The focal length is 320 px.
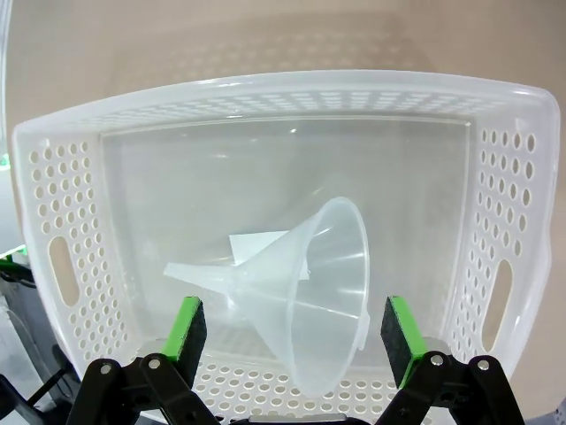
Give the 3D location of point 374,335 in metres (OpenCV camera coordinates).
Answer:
(0.067, 0.088, 0.222)

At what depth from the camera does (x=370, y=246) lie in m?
0.204

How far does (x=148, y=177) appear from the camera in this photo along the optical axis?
0.221 m

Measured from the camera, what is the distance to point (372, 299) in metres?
0.215

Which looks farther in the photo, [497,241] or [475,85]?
[497,241]

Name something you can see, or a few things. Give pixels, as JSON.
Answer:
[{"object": "clear plastic funnel", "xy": [305, 283]}]

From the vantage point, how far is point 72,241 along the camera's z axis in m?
0.199

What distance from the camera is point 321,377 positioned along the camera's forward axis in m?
0.227

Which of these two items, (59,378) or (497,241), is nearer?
(497,241)

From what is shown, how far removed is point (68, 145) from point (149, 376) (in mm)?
179

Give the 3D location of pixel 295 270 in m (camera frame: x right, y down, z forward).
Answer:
(0.008, 0.036, 0.212)

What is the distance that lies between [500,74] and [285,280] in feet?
0.650

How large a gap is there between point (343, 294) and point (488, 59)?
0.609 feet

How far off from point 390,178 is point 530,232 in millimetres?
93

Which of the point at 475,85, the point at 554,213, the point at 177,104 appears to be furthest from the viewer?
the point at 554,213

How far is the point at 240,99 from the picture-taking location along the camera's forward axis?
0.137 metres

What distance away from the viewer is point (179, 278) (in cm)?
24.2

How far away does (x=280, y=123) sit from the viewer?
0.193 m
